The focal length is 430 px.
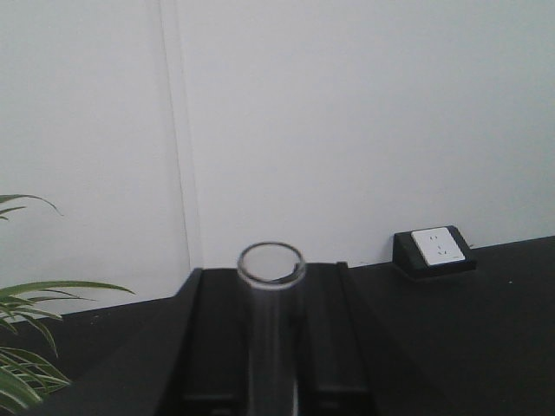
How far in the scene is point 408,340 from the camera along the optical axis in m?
0.702

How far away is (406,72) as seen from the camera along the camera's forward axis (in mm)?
846

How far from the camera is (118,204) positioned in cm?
78.4

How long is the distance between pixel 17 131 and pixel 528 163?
3.395 feet

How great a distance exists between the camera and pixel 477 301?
31.46 inches

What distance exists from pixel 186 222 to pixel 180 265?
9.2 cm

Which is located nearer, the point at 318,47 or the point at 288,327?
the point at 288,327

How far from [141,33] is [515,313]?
801 mm

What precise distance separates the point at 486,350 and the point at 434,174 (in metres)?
0.383

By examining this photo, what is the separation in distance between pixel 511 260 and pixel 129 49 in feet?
2.899

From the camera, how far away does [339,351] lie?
3.31 inches

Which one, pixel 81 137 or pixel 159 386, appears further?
pixel 81 137

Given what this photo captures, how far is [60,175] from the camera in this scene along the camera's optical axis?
0.746m

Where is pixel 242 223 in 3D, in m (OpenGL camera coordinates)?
(-0.049, -0.067, -0.854)

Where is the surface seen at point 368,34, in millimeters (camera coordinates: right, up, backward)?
(191, 292, -807)

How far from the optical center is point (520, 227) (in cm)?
102.3

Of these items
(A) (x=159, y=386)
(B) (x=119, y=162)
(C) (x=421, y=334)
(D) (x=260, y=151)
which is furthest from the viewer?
(D) (x=260, y=151)

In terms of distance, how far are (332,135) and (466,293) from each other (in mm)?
396

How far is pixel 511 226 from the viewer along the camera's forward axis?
101.6 centimetres

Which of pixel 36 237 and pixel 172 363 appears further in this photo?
pixel 36 237

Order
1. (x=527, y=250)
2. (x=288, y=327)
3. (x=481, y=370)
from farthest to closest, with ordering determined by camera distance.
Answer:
(x=527, y=250), (x=481, y=370), (x=288, y=327)

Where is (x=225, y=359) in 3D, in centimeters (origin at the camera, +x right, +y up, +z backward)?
(-0.8, -3.3, -8.4)

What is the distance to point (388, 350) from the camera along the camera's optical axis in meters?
0.084
